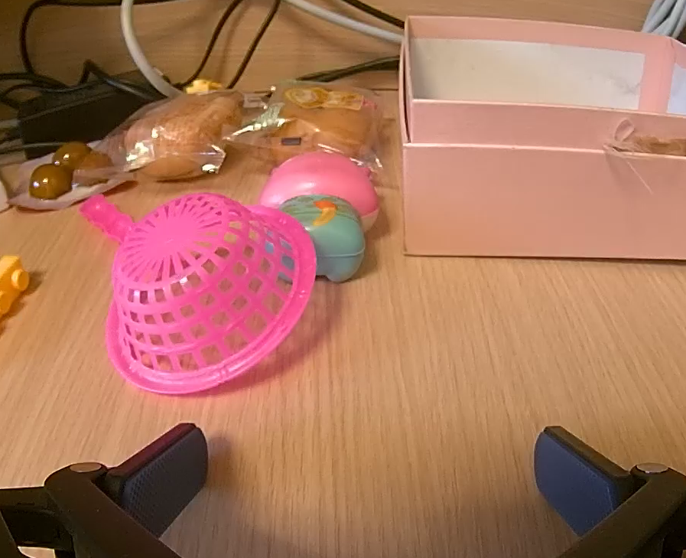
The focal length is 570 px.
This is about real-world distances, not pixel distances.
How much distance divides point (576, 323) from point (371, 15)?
285 millimetres

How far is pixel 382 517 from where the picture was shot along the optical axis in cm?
14.2

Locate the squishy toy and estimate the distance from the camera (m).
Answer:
[335,246], 0.213 m

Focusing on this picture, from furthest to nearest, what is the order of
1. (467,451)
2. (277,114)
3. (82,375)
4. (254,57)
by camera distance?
1. (254,57)
2. (277,114)
3. (82,375)
4. (467,451)

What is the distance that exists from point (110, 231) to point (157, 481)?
0.572 ft

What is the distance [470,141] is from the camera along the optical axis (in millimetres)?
215

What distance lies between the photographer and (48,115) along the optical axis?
0.338 meters

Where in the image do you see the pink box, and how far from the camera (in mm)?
(603, 193), 219 mm

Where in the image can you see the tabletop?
(518, 346)

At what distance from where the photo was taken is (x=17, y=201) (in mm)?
290

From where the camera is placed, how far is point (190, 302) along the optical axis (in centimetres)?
16.7

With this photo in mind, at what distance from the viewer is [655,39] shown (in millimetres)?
335

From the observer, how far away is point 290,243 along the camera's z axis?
0.195 meters

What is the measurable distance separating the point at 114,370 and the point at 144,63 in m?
0.215

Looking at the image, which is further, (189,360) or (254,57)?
(254,57)

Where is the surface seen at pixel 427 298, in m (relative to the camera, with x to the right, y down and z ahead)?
(0.032, 0.008, 0.218)

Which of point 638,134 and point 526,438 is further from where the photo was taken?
point 638,134

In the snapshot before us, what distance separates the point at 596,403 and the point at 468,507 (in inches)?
2.37

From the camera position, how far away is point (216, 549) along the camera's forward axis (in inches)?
5.29

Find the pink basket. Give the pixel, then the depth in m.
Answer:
(209, 300), 0.168 m

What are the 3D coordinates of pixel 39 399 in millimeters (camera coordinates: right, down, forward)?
(-105, 41, 175)
